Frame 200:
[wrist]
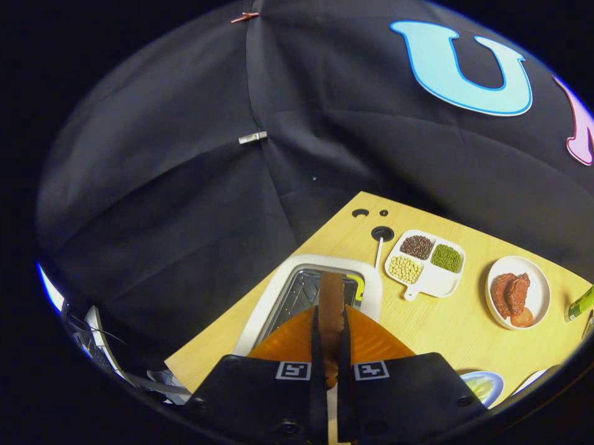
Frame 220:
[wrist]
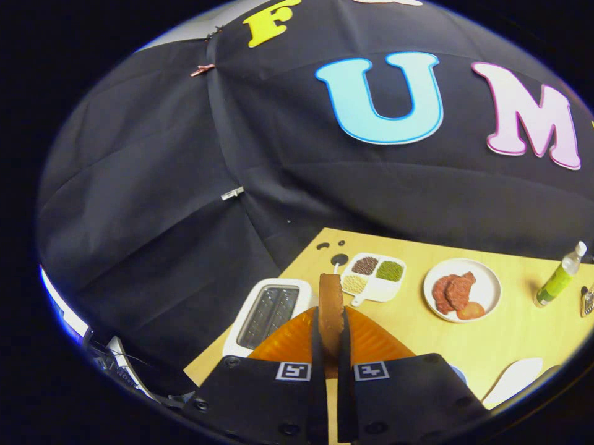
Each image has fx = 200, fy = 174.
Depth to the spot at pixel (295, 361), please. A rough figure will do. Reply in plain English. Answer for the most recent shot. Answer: Looks like 72 millimeters.
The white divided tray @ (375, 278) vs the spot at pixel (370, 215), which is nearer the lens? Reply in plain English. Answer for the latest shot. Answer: The white divided tray @ (375, 278) is nearer.
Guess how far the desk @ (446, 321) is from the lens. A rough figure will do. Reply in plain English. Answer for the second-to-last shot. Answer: Roughly 238 millimeters from the viewpoint.
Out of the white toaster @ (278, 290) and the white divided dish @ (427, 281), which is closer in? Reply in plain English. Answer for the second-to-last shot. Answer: It looks like the white toaster is nearer.
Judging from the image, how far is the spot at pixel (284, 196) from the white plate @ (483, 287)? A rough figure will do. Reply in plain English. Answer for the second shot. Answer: About 780 millimeters.
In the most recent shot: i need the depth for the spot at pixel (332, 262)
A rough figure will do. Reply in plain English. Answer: About 596 millimeters.
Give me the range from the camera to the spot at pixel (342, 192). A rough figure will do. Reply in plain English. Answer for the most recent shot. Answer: About 664 millimeters from the camera.
